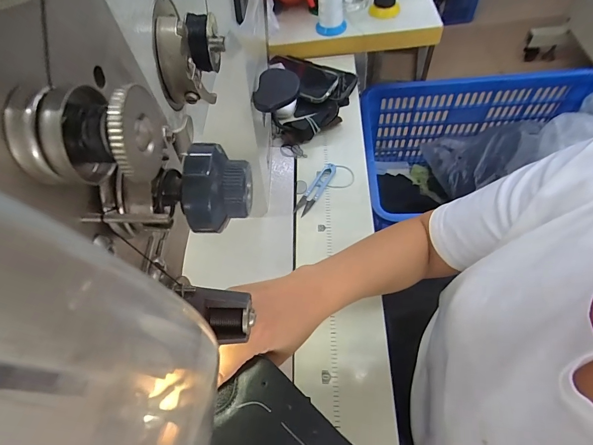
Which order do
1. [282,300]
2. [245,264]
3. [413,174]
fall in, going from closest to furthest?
[282,300], [245,264], [413,174]

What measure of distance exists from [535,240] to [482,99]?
2.467ft

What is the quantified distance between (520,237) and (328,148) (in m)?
0.341

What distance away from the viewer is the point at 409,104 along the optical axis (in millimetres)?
887

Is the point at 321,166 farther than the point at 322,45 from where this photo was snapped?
No

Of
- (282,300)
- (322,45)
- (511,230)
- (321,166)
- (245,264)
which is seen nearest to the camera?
(282,300)

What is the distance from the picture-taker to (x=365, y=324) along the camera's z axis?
411mm

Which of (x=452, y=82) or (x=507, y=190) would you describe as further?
(x=452, y=82)

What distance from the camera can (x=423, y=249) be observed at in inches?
13.81

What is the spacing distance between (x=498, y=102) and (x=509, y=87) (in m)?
0.043

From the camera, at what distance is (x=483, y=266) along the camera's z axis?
0.303 m

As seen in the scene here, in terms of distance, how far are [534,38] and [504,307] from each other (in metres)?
1.800

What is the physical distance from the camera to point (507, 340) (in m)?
0.259

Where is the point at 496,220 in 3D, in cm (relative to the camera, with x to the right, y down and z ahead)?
(18.0, -0.2, 29.7)

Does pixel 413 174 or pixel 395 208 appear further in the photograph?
pixel 413 174

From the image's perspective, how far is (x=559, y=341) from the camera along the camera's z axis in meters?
0.225

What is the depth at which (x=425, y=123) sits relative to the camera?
943 mm

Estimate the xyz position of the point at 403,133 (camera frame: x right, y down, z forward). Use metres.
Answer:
(0.316, -0.264, 0.979)

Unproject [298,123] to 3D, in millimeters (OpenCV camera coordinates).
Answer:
(3, -167, 557)

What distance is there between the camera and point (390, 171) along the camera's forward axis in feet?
3.446

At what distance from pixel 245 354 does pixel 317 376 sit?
0.208 metres

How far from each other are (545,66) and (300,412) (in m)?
2.241

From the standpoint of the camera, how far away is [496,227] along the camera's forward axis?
296 millimetres
